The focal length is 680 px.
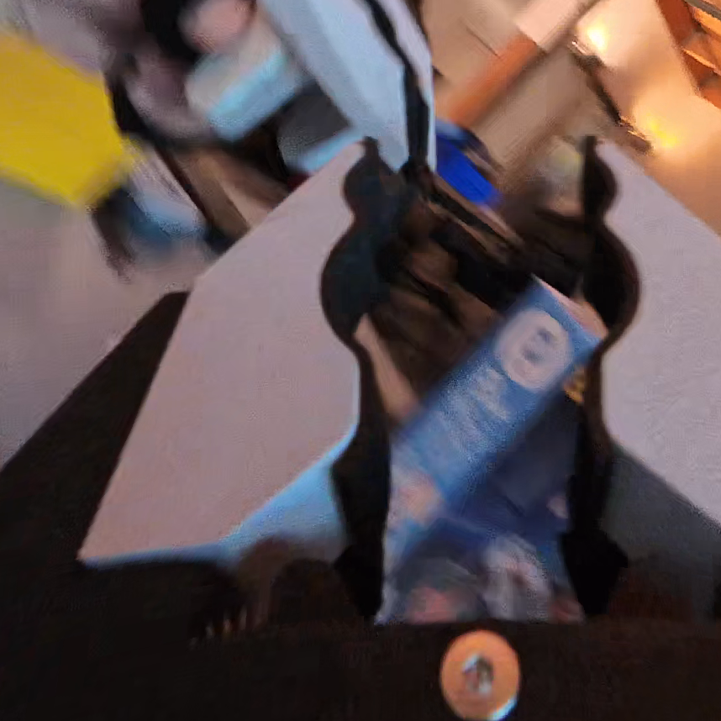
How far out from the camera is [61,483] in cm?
8.0

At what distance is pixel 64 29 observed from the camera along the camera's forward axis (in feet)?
0.819

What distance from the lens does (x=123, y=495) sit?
0.078 meters

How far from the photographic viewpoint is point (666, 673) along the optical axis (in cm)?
5.3

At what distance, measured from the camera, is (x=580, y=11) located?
3.274 metres

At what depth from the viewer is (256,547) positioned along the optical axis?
0.073 meters

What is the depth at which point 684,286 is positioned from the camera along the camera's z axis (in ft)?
0.284

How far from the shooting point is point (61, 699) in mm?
65
